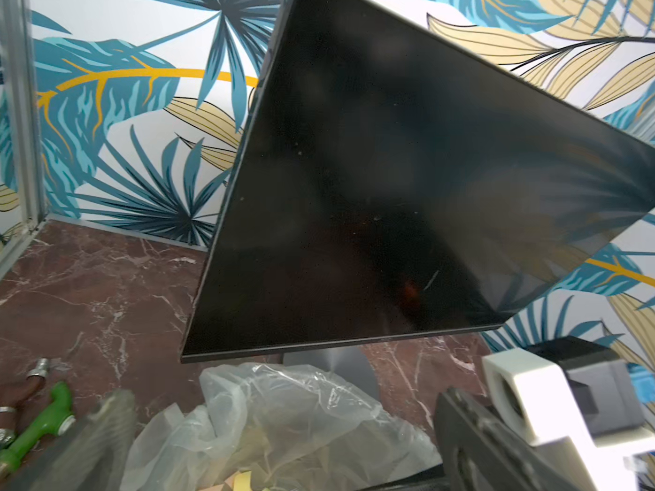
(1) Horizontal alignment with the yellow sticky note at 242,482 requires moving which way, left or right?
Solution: Left
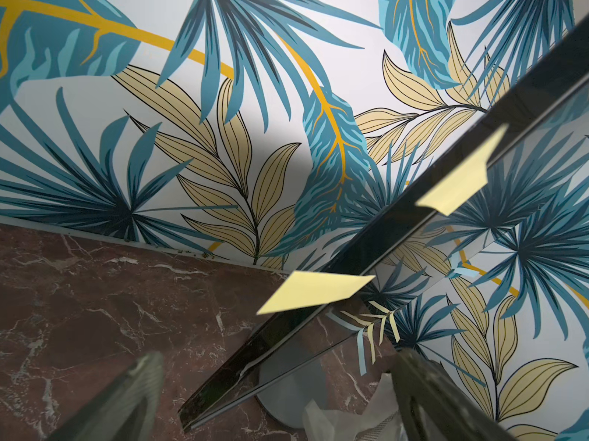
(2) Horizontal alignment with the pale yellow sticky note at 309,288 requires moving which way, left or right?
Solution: Right
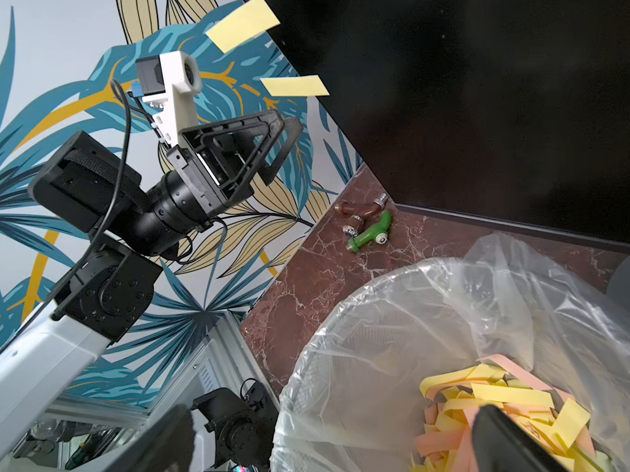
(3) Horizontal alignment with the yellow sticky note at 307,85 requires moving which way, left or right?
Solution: Left
